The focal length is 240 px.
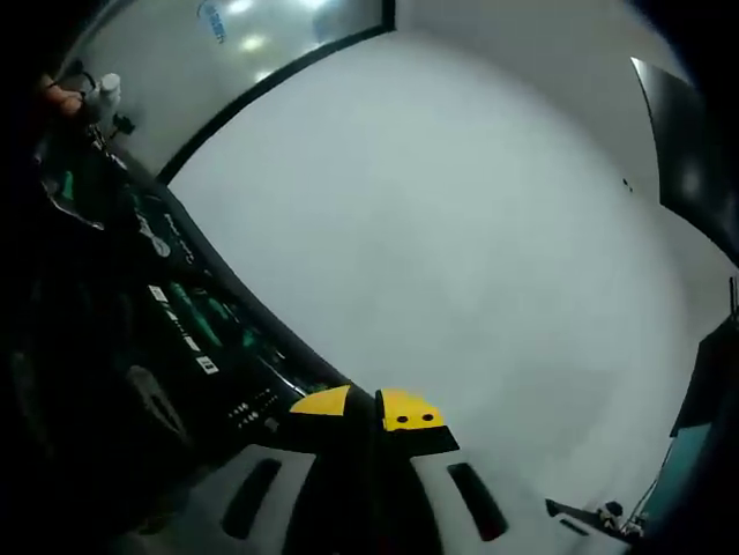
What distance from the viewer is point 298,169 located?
0.68 m

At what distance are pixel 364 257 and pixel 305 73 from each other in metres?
0.94

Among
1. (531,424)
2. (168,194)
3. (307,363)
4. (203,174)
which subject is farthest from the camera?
(203,174)

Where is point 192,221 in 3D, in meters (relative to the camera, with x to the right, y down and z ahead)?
(-0.579, -0.183, 0.643)

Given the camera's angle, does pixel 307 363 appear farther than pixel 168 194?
No

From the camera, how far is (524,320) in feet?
1.86

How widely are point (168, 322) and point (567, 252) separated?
0.94 meters

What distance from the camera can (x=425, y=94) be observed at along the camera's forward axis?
2.446 feet

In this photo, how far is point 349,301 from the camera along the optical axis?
597 mm

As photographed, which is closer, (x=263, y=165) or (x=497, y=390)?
(x=497, y=390)

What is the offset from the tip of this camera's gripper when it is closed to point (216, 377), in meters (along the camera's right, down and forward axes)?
(-0.123, 0.019, 0.017)

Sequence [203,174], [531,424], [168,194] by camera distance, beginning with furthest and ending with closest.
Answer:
1. [203,174]
2. [168,194]
3. [531,424]

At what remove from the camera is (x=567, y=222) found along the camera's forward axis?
0.62m

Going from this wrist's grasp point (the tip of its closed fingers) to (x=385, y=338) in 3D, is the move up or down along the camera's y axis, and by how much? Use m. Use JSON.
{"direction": "down", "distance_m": 0.093}

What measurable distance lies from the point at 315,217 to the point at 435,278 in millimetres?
356

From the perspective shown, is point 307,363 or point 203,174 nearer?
point 307,363

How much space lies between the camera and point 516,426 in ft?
1.65

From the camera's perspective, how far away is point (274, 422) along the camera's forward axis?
0.499 feet

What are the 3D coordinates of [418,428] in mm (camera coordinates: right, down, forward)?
(18, 53, 73)

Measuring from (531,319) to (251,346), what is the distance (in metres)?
0.67

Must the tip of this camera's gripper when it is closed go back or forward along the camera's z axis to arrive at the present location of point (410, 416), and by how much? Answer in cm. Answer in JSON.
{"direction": "back", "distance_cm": 4.8}

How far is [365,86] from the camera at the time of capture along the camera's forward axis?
0.76 metres

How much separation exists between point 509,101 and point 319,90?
839 millimetres

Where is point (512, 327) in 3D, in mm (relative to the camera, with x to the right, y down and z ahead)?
(390, 137, 565)

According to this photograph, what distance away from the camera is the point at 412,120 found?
0.71 m

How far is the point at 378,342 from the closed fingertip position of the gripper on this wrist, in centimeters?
46.1

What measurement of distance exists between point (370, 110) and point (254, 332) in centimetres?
81.0
